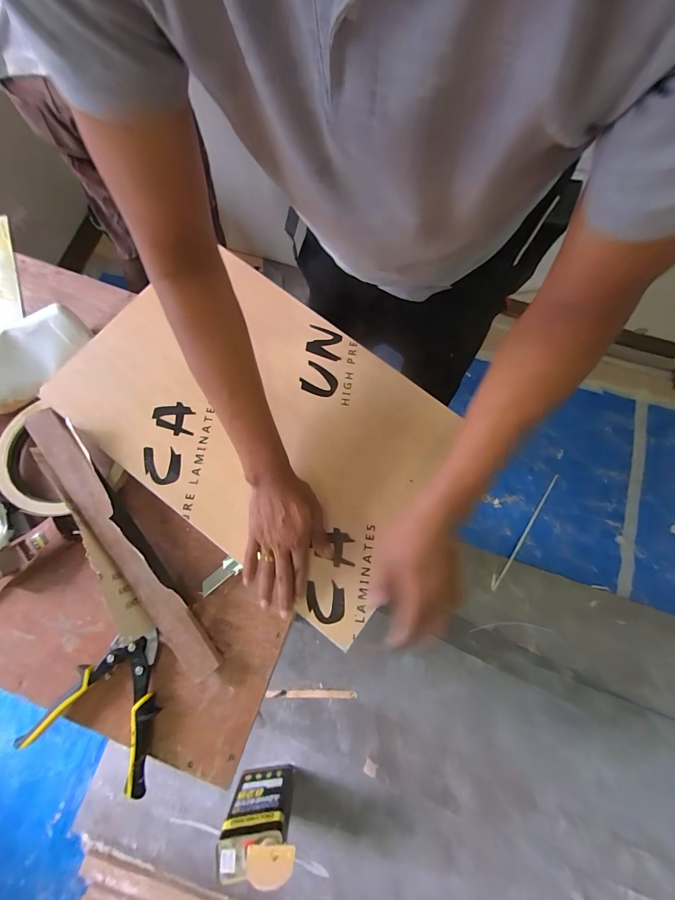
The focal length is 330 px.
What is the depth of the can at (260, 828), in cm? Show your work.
Endpoints: (259, 768), (259, 891)
Actual span ≈ 35.7 cm
Span in pixels = 891 − 768 = 123 px
Distance from the camera = focal length × actual span ÷ span in pixels = 330 × 35.7 ÷ 123 = 95.8 cm
